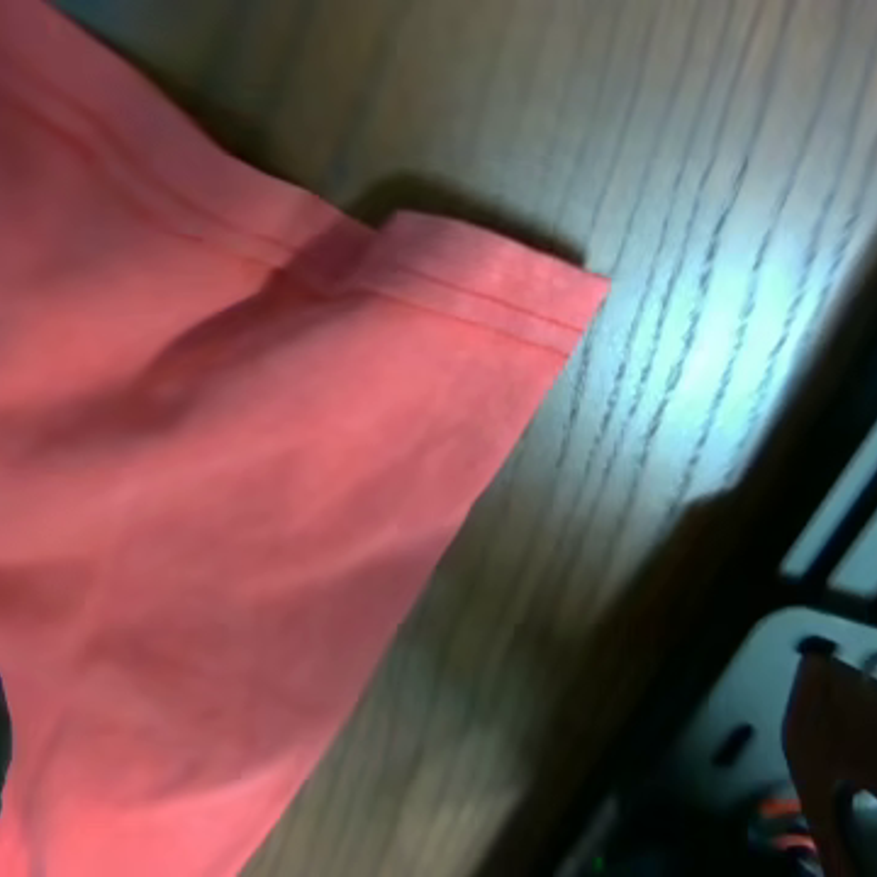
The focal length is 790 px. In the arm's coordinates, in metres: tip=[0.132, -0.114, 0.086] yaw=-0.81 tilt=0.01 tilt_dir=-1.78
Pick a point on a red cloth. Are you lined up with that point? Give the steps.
Red cloth: at (74, 415)
Where the gripper would land: (389, 411)
Error right in the picture ≈ -0.076 m
Error up in the picture ≈ -0.004 m
Picture right, in the arm's axes = (cos(yaw), sin(yaw)) = (cos(-0.81), sin(-0.81)) = (0.689, -0.724)
Picture up, in the arm's axes = (-sin(yaw), cos(yaw)) = (0.724, 0.689)
Move = error right × picture right + error up × picture up = -0.076 × (0.689, -0.724) + (-0.004) × (0.724, 0.689) = (-0.055, 0.052) m
Goal = tip + move = (0.132, -0.114) + (-0.055, 0.052) = (0.077, -0.062) m
Distance to move = √((-0.055)² + 0.052²) = 0.076 m
Lined up (within 0.02 m)? 0.076 ≥ 0.02, so no
